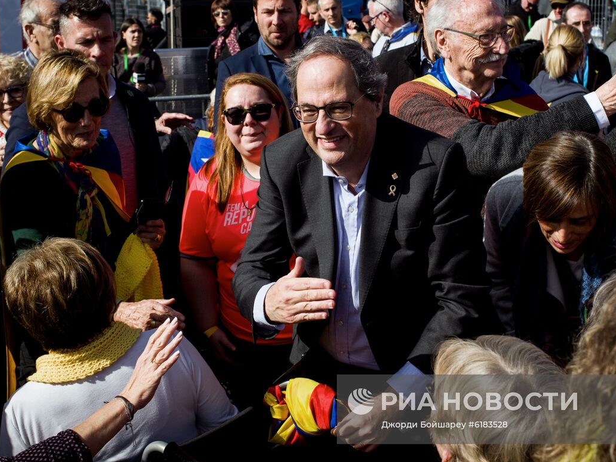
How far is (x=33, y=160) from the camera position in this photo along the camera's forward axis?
2.92 metres

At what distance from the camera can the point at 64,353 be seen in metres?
2.27

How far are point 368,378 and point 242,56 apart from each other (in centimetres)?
284

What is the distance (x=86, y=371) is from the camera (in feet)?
7.34

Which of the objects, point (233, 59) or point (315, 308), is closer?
point (315, 308)

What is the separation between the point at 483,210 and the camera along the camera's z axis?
2768 millimetres

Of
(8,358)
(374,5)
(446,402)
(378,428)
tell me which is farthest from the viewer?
(374,5)

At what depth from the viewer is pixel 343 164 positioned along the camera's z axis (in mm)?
2323

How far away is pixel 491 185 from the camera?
282 centimetres

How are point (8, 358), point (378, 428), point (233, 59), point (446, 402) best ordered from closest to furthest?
point (446, 402) < point (378, 428) < point (8, 358) < point (233, 59)

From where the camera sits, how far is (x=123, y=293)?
3.04m

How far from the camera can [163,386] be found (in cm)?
230

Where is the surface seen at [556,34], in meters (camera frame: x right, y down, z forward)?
(1.89, -1.50, 5.73)

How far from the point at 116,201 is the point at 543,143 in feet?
5.74

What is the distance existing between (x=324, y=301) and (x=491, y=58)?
4.11 feet

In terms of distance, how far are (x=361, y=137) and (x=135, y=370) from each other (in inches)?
37.2

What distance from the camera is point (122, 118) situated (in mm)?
3859

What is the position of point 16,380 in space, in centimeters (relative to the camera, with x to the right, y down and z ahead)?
(-112, 58, 298)

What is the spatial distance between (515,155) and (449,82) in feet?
1.76

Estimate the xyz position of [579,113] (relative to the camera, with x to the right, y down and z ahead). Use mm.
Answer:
(880, -381, 2436)

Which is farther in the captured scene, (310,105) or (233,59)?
(233,59)

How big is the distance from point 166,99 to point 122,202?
3139 millimetres

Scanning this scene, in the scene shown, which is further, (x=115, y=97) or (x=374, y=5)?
(x=374, y=5)
